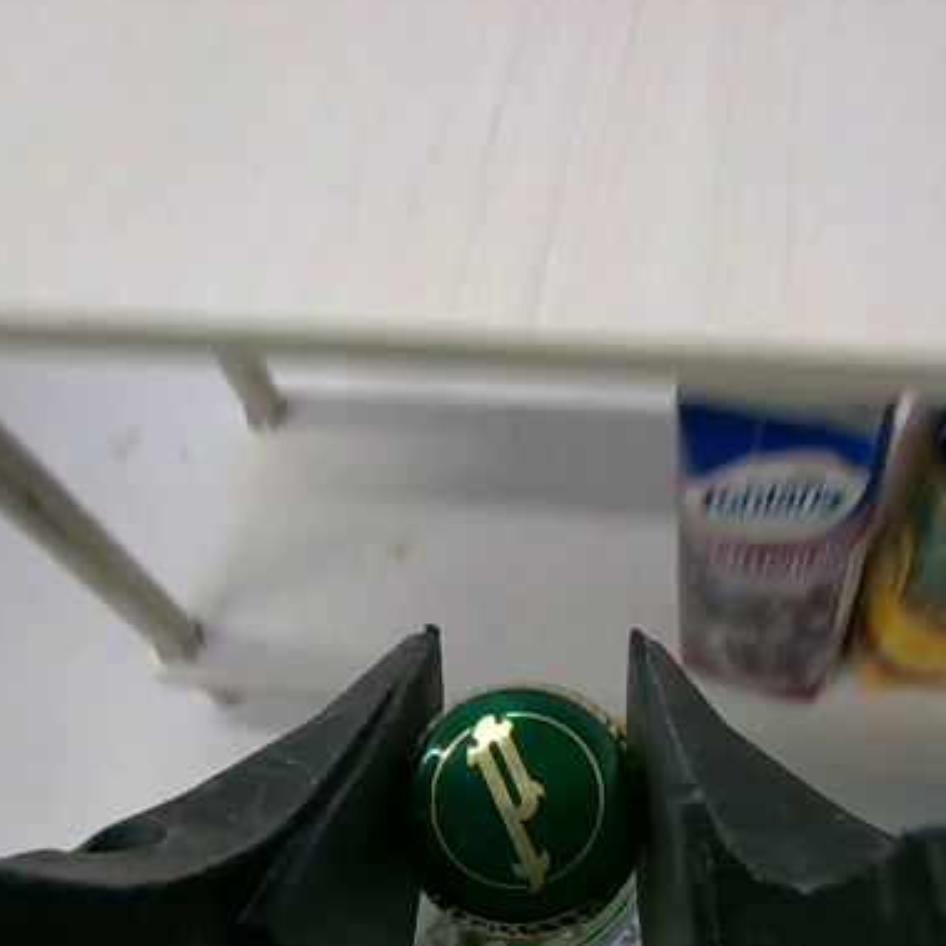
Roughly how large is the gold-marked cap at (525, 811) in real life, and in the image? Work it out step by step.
Physical span ≈ 2.7 cm
Endpoints: (525, 687), (525, 927)
Span in the image = 927 - 687 = 240 px
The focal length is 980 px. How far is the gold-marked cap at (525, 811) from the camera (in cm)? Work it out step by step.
Distance = focal length * physical span / span in the image = 980 * 2.7 / 240 = 11.0 cm
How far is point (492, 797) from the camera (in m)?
0.110
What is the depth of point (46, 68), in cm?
33.6
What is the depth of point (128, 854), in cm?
6.9
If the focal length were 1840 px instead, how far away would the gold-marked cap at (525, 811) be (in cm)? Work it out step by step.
Distance = focal length * physical span / span in the image = 1840 * 2.7 / 240 = 20.7 cm
